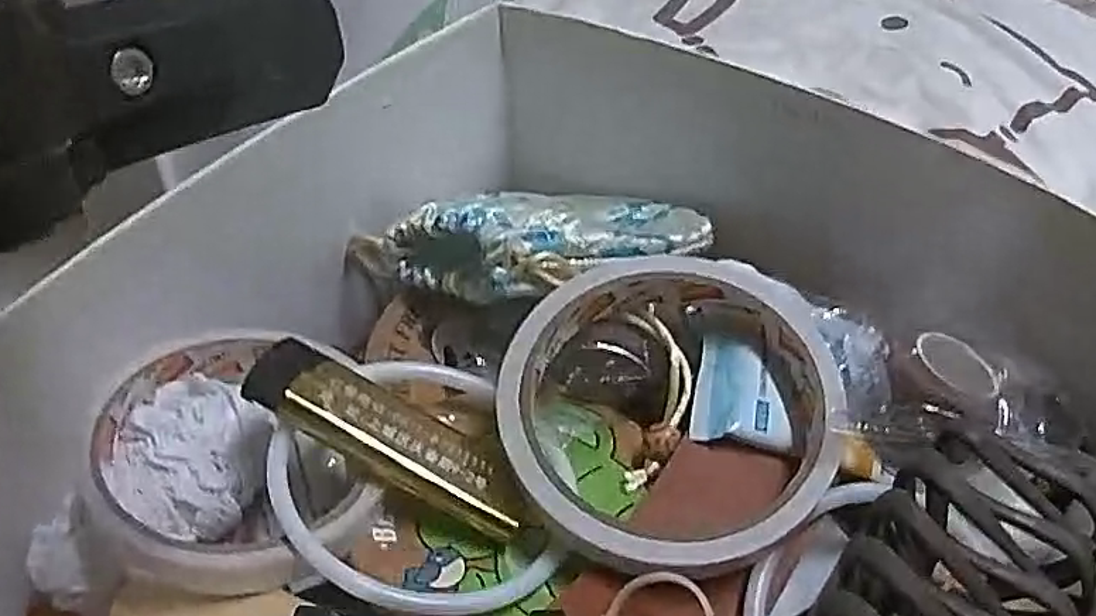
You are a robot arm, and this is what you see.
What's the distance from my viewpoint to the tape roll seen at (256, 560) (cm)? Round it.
21 centimeters
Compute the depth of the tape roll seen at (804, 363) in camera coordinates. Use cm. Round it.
22 centimeters
